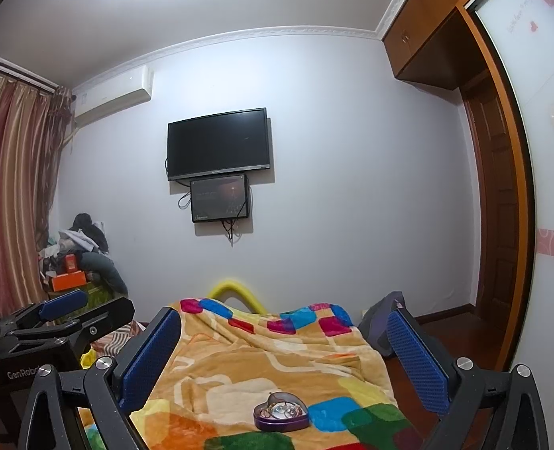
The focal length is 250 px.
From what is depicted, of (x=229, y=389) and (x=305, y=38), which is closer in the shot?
(x=229, y=389)

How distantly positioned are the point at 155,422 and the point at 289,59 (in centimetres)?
215.0

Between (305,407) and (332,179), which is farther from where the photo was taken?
(332,179)

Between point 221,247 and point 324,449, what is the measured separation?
150.2cm

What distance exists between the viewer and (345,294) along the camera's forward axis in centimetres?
166.5

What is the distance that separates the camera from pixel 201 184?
158.8 cm

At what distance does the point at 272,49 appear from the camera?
5.322ft

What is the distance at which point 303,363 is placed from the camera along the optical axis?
56.3 centimetres

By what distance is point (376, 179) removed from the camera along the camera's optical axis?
5.368ft

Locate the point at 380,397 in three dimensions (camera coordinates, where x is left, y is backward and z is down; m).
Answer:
(-0.224, -0.400, 0.368)

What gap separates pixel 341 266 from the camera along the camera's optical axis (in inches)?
65.34

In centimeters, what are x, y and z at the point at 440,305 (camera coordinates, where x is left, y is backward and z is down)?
(-138.4, -166.3, 65.8)

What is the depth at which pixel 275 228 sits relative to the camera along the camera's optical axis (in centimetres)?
166.2

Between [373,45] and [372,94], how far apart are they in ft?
1.876

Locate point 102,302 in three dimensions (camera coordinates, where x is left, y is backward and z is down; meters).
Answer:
(1.362, -1.487, 0.568)

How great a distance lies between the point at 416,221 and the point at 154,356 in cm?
190.5

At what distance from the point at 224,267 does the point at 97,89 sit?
1980 millimetres

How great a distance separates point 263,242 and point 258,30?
5.836ft

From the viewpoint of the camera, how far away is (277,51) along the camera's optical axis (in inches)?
63.85

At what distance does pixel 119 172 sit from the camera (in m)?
1.676

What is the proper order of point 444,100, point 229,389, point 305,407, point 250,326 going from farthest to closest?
point 444,100, point 250,326, point 229,389, point 305,407

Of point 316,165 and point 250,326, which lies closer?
point 250,326

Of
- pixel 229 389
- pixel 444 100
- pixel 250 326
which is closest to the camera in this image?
pixel 229 389
